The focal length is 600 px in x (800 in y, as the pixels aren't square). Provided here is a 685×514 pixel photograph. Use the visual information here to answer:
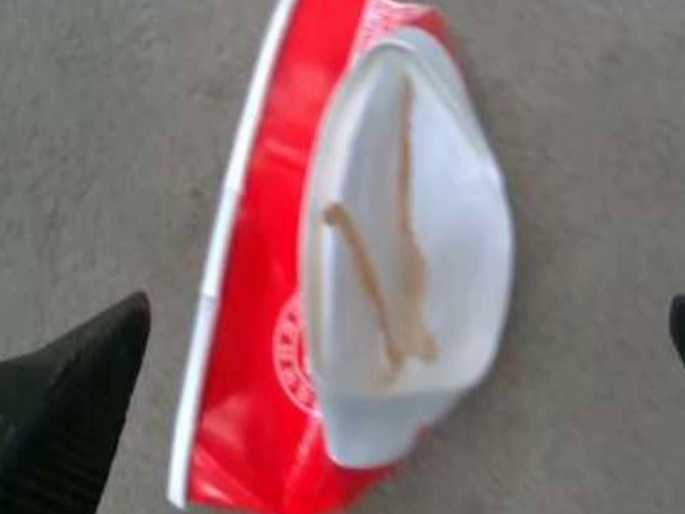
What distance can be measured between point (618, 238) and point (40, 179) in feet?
0.721

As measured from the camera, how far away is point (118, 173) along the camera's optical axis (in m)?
0.237

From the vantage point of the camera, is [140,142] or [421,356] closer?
[421,356]

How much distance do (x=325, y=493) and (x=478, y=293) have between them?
67 millimetres

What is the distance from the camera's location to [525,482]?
0.632 feet

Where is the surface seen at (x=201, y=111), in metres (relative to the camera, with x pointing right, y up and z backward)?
(-0.055, 0.042, -0.237)

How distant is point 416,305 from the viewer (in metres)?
0.173

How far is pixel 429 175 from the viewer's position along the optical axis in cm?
17.2

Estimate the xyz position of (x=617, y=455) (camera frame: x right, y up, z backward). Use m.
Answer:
(0.090, -0.049, -0.190)

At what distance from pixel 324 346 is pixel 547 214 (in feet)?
0.329

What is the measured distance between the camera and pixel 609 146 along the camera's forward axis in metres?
0.211

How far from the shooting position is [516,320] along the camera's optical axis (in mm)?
205

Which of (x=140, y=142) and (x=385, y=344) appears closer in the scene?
(x=385, y=344)

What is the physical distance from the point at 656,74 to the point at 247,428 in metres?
0.172

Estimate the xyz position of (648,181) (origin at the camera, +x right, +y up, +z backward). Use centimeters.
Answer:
(10.8, 2.0, -20.7)

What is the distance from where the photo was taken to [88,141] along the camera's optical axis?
24.1 centimetres

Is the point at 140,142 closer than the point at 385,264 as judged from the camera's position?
No

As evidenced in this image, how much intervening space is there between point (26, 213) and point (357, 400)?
157 mm

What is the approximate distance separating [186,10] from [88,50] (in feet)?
0.140

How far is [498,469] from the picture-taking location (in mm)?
195

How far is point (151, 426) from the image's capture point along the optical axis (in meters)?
0.215
